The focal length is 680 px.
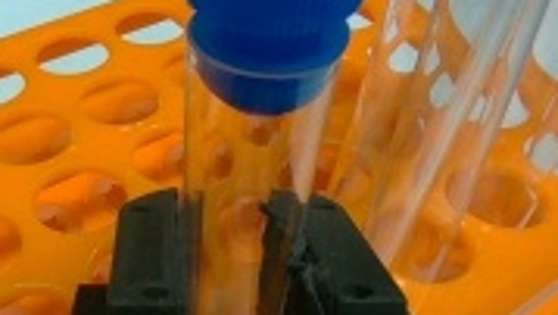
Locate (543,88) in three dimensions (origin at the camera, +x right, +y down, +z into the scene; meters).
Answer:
(0.045, -0.011, 0.130)

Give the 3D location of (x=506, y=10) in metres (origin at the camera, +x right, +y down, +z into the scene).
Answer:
(0.025, -0.016, 0.082)

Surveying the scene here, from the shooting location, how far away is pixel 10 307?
4.29 inches

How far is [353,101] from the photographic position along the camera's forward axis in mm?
159

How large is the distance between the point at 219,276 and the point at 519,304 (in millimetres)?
72

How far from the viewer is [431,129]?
0.096 meters

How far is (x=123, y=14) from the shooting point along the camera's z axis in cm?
17.7

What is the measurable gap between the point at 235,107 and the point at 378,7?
0.452ft

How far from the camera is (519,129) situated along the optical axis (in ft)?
0.448

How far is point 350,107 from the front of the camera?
15.7cm

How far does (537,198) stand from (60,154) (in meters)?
0.095

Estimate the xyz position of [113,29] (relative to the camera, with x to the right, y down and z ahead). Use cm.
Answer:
(-4.3, -3.3, 17.3)

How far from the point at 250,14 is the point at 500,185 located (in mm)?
98

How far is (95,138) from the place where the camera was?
14.1 centimetres

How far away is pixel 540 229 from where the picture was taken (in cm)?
13.4

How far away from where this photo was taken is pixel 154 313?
68 millimetres

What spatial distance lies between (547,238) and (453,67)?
0.058 metres
